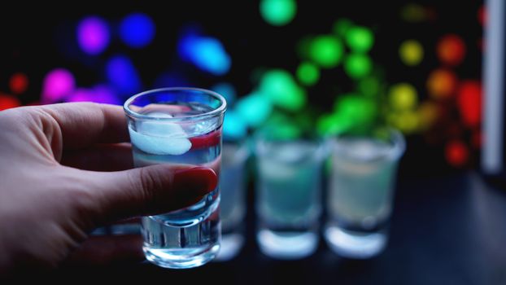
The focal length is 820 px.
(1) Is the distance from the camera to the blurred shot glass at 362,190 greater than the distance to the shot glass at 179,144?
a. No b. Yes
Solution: b.
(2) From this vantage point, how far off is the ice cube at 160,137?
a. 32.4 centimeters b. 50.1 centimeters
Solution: a.
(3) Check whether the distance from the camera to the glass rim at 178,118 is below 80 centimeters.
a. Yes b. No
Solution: a.
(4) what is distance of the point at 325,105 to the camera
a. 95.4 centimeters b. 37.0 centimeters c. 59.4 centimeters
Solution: c.
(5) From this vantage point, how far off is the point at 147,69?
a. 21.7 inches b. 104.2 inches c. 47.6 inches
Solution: a.
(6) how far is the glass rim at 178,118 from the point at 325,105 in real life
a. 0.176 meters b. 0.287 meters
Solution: b.
